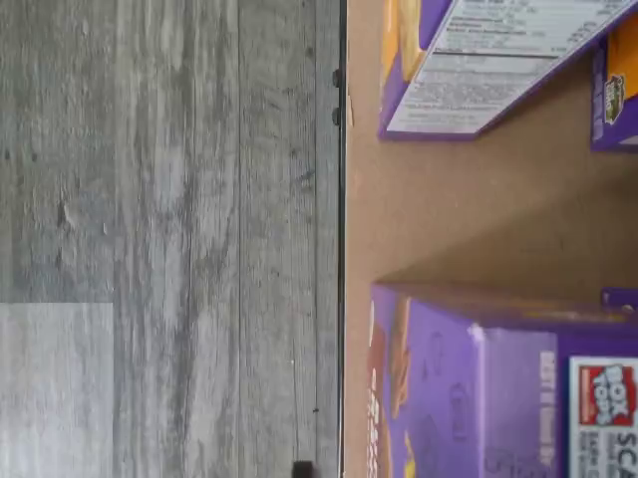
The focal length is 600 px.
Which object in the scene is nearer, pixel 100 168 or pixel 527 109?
pixel 527 109

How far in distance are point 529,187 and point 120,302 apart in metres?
0.246

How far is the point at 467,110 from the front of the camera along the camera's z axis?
9.37 inches

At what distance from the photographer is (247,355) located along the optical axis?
0.370m

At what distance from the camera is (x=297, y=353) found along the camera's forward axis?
37.1cm

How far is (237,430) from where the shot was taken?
1.210 feet

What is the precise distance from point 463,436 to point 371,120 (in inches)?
8.57

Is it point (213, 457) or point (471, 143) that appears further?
point (213, 457)

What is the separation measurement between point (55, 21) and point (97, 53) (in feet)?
0.106

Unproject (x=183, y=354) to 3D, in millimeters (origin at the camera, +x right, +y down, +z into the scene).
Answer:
(-88, 64, 369)

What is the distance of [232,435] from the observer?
369mm

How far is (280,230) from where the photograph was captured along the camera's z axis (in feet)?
1.218

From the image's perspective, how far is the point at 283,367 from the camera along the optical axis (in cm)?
37.0

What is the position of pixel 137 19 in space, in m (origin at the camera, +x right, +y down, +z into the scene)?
(-0.117, -0.141, 0.370)

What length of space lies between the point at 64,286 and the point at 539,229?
10.87 inches

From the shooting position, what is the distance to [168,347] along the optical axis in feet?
1.210

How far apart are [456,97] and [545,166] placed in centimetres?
10.3

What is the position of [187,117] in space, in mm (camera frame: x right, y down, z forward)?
(-86, -82, 371)

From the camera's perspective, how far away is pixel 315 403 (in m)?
0.370

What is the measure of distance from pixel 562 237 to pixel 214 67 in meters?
0.226

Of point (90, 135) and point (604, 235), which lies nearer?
point (604, 235)
